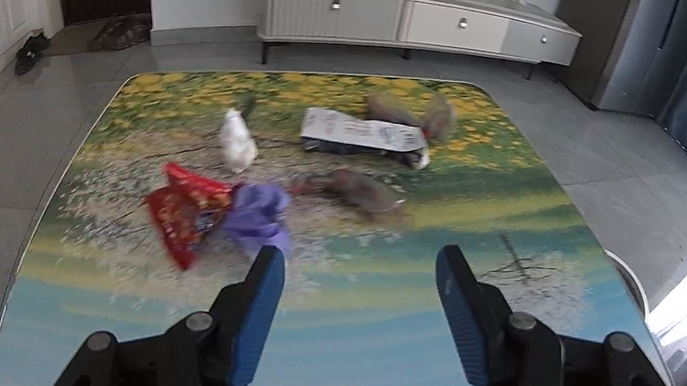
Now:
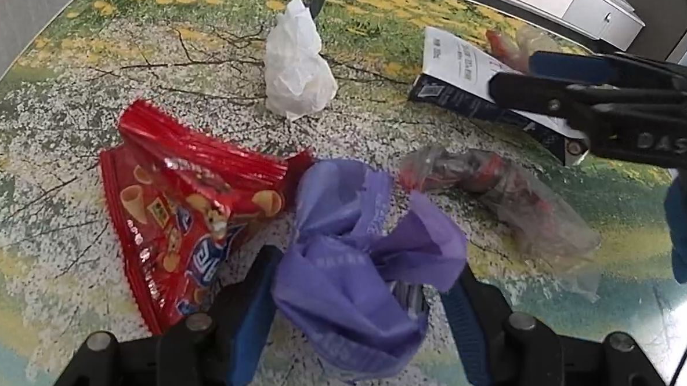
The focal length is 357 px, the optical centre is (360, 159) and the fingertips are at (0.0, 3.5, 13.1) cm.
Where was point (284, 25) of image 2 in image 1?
[226, 126]
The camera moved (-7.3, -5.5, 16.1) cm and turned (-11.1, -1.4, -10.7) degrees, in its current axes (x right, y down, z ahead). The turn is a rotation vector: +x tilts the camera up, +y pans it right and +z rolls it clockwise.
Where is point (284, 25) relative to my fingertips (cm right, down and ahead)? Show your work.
Match in image 1: (226, 126)
Lens distortion: too large to triangulate
Depth by eye ≈ 15.8 cm
Right of the camera ≈ -3.6 cm
Down from the camera ≈ -6.4 cm
From the fingertips = (right, down, depth) - fingertips = (-3.6, -6.4, 15.8) - (0.0, 3.5, 13.1) = (-3.6, -9.9, 2.7) cm
If I closed now, would that point be between the fingertips? no
